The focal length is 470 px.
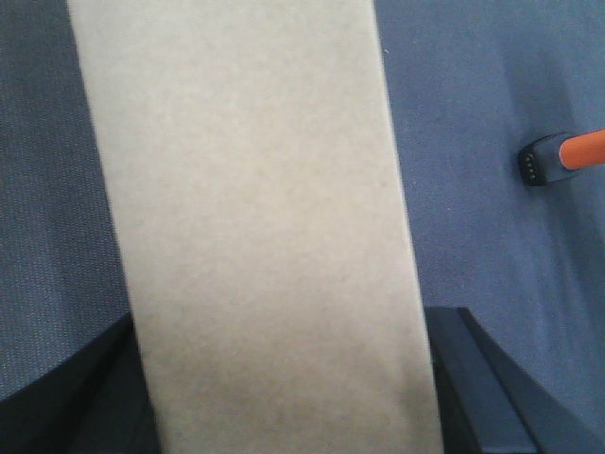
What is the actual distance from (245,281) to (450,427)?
40mm

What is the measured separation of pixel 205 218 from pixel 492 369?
0.05 m

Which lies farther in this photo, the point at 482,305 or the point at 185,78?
the point at 482,305

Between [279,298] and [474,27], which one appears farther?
[474,27]

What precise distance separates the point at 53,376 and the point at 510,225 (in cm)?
45.8

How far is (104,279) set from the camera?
0.28 m

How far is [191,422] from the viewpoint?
7.9 cm

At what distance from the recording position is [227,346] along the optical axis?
7.9 centimetres

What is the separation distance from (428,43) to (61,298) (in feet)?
1.21

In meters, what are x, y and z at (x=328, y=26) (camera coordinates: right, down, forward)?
(0.006, -0.031, 0.081)

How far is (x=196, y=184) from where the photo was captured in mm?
80

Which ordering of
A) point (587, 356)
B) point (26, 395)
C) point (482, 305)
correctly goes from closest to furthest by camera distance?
point (26, 395), point (482, 305), point (587, 356)

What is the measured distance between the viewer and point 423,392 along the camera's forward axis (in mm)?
79

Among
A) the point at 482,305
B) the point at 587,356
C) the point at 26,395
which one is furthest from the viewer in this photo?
the point at 587,356

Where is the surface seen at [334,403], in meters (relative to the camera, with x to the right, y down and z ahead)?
(0.007, 0.032, 0.078)

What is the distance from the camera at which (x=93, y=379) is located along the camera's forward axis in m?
0.08

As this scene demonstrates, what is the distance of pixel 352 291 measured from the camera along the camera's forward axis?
79 mm

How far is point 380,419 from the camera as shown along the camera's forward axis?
78 millimetres

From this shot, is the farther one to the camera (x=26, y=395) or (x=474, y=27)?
(x=474, y=27)

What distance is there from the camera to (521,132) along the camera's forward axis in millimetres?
484

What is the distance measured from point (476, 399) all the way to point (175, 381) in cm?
4.8

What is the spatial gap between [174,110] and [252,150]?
1.5 cm

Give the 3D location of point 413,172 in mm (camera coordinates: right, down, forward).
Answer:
(104, -30, 409)
